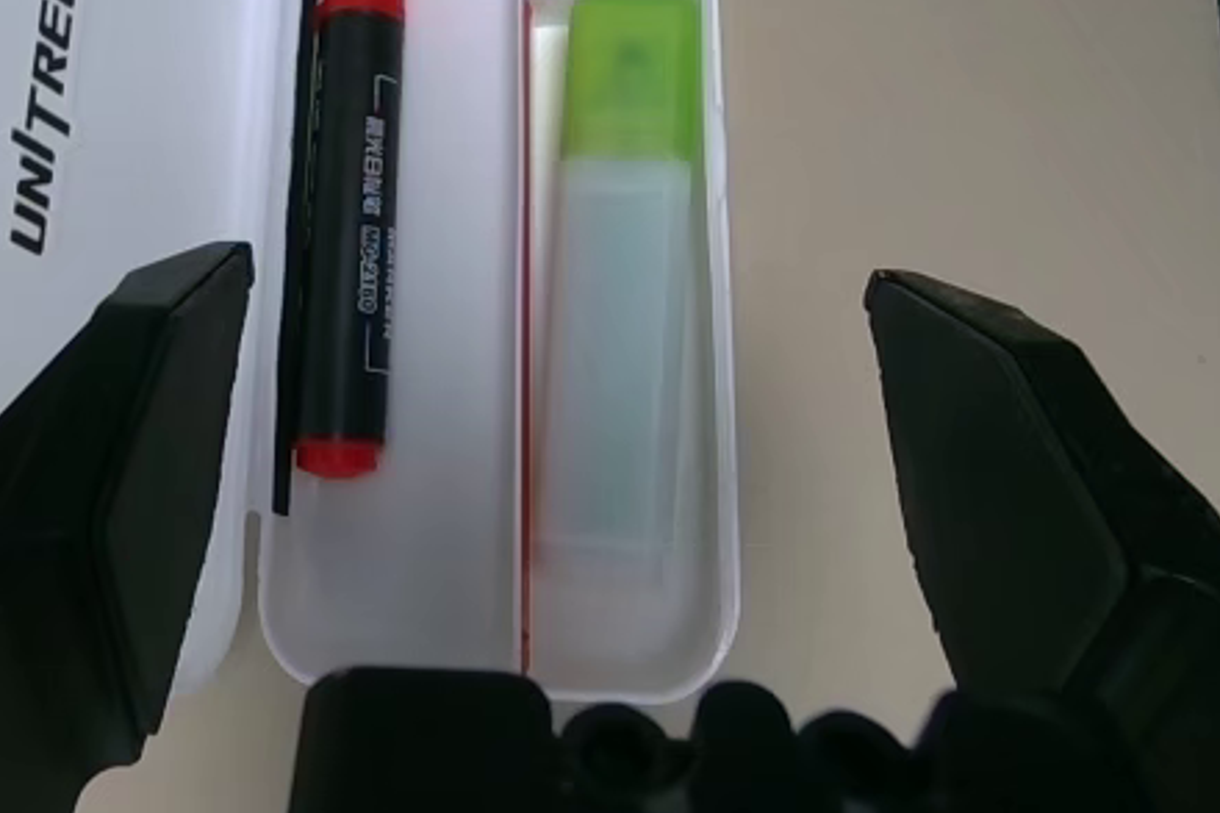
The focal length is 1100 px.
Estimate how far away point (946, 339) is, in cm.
10.2
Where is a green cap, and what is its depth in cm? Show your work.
Position in the image: (636, 43)
Endpoints: (565, 73), (696, 76)
Apparent size = sqrt((696 - 565)**2 + (76 - 73)**2) = 131 px
Physical size ~ 2.5 cm
Depth = focal length * physical size / apparent size = 1100 * 2.5 / 131 = 21.0 cm
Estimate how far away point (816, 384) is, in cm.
20.5
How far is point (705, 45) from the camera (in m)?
0.218
